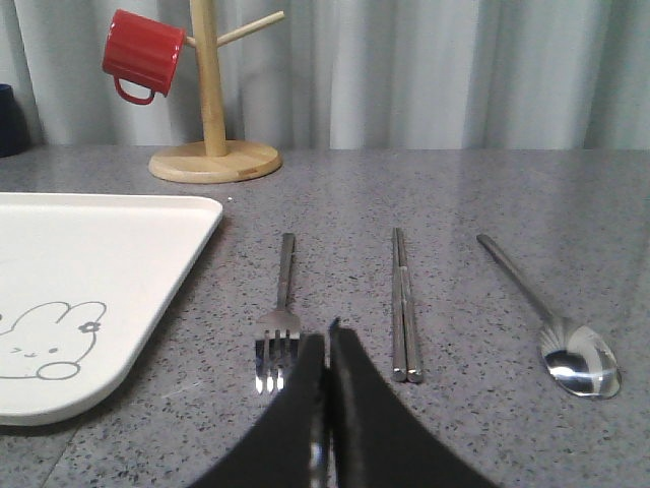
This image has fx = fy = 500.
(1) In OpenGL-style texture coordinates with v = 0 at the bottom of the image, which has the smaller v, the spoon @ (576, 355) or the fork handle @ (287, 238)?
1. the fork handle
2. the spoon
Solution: 2. the spoon
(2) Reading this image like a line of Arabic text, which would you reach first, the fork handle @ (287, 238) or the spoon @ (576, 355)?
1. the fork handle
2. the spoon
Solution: 2. the spoon
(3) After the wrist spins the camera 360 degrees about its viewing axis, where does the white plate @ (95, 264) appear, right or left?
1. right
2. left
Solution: 2. left
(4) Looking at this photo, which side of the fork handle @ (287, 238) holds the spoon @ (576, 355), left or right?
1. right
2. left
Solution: 1. right
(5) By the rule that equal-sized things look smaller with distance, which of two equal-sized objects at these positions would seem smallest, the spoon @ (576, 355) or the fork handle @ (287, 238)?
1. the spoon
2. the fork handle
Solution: 2. the fork handle
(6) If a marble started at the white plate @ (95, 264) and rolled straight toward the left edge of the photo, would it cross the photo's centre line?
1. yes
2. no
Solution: 2. no
